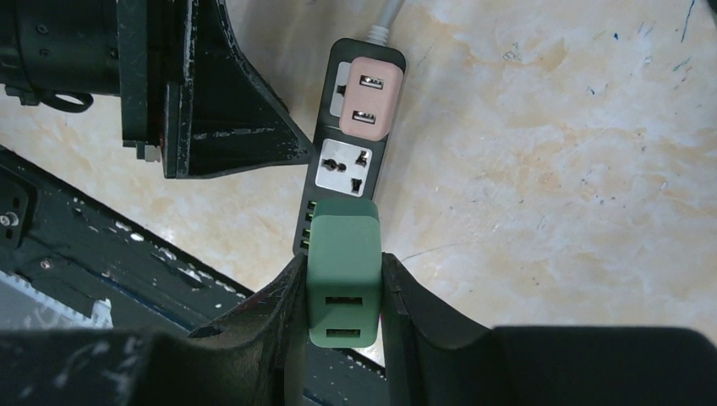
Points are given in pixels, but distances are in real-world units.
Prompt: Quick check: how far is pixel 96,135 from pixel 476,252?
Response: 12.8in

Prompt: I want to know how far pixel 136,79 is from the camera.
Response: 6.0in

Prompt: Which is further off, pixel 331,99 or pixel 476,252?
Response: pixel 476,252

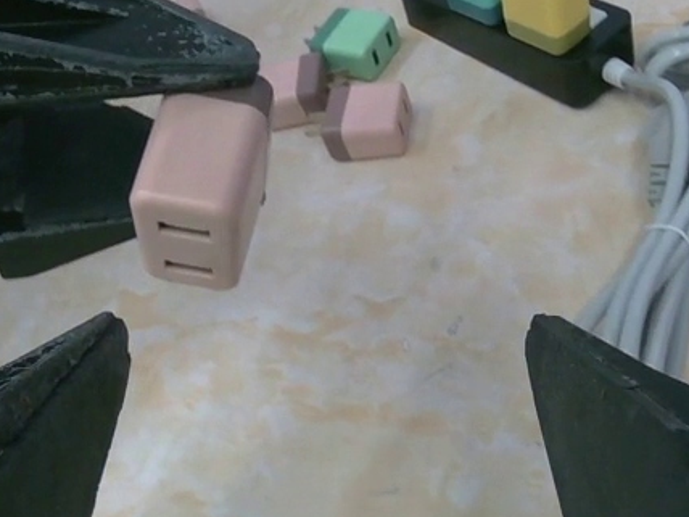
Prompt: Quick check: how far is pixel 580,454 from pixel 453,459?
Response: 7.4in

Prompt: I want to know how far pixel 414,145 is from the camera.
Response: 16.0in

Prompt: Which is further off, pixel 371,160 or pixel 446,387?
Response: pixel 371,160

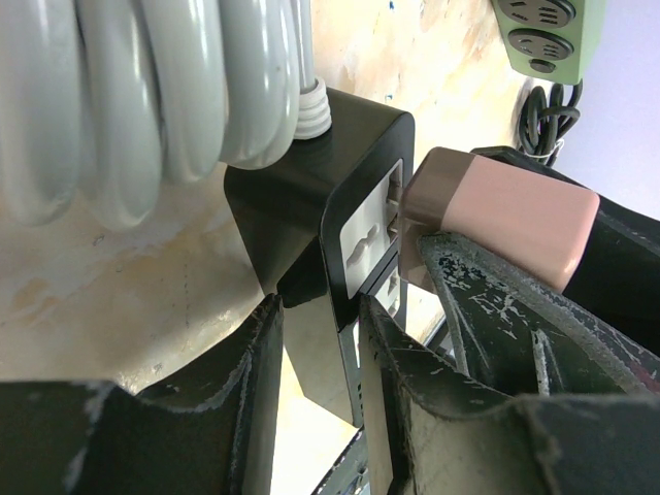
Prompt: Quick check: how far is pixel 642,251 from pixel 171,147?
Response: 5.0in

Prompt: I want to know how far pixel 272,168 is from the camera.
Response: 4.2in

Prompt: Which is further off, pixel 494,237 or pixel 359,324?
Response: pixel 359,324

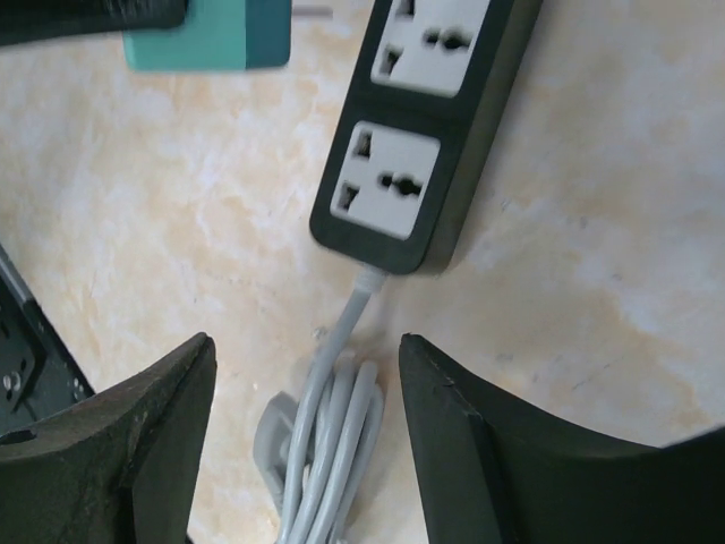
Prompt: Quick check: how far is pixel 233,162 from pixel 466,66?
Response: 5.3in

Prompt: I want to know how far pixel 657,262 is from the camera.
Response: 6.8in

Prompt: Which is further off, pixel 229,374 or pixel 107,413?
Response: pixel 229,374

